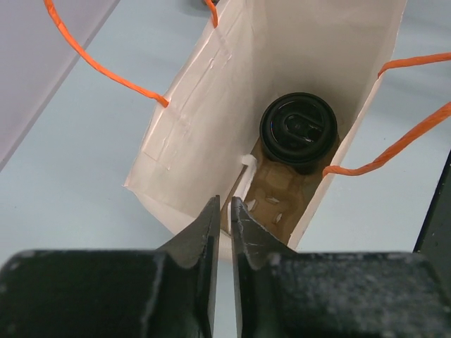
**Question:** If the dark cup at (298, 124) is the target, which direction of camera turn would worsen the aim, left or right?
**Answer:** left

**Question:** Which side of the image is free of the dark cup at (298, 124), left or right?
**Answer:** left

